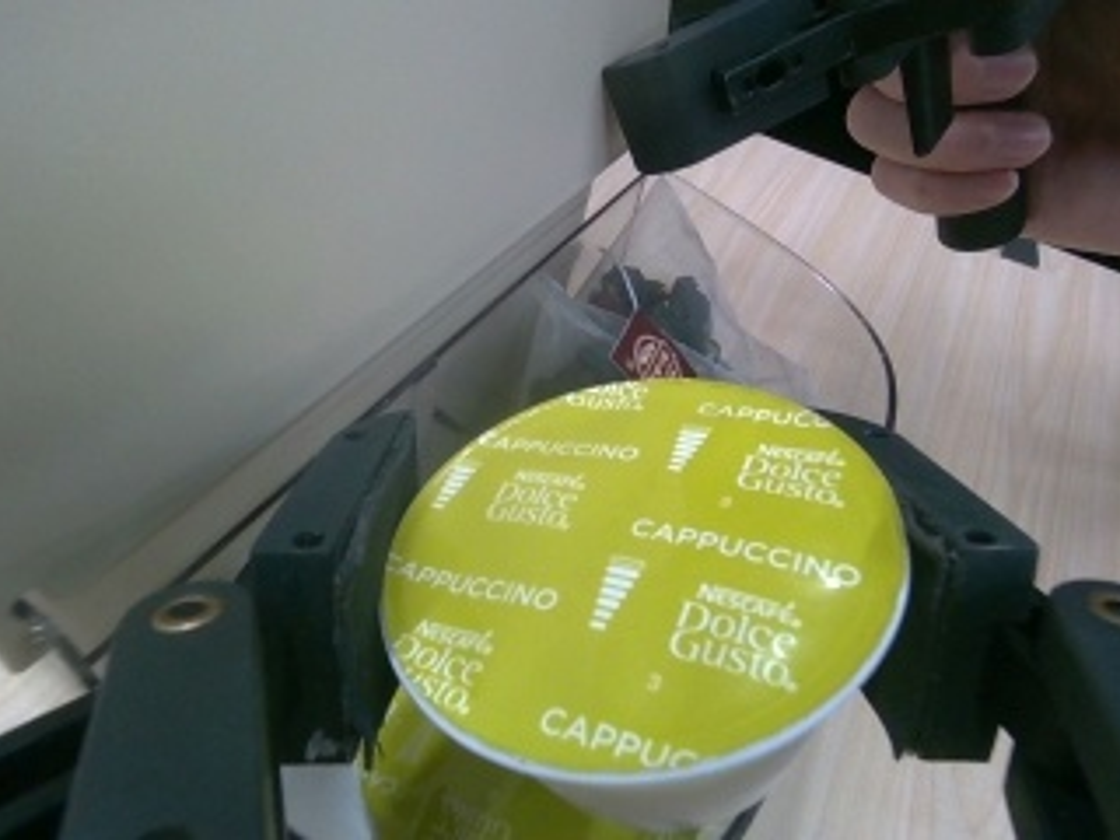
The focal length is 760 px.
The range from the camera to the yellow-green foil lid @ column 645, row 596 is 7.2cm.
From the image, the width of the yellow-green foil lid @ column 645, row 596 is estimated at 5.1cm.
